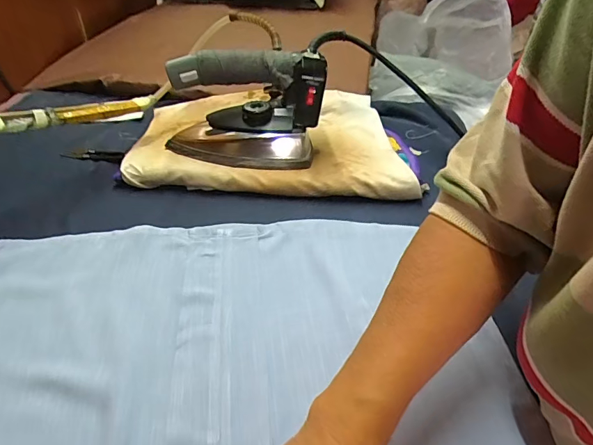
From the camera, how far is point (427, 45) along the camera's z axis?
65.74 inches

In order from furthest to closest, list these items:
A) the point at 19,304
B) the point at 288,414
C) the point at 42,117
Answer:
the point at 42,117 > the point at 19,304 > the point at 288,414

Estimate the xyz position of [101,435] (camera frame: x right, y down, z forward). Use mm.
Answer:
(-142, 155, 303)

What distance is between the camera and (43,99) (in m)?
0.781

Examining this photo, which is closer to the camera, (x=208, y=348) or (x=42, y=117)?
(x=208, y=348)

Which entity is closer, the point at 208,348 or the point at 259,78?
the point at 208,348

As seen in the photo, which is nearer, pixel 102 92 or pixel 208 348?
pixel 208 348

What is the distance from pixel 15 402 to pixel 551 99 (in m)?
0.419

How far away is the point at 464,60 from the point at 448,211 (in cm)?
143.4

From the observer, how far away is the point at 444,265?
0.914ft

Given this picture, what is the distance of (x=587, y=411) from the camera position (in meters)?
0.239

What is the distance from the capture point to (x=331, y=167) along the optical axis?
54.3cm

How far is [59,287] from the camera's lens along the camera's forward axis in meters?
0.415

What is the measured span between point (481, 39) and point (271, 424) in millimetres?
1590

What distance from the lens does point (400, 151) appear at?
0.600m

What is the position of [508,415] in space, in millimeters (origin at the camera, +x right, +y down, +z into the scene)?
(167, 152, 329)

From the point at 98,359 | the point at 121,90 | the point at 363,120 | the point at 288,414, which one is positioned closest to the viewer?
the point at 288,414

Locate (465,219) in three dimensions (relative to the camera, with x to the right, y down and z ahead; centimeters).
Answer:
(11.7, -0.2, 28.9)

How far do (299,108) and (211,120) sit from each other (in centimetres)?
12.0

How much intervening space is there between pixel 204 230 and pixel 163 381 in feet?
0.616

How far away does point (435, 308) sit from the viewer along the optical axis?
27.2cm

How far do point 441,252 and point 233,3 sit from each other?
3.983 ft

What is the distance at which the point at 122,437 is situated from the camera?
304 mm
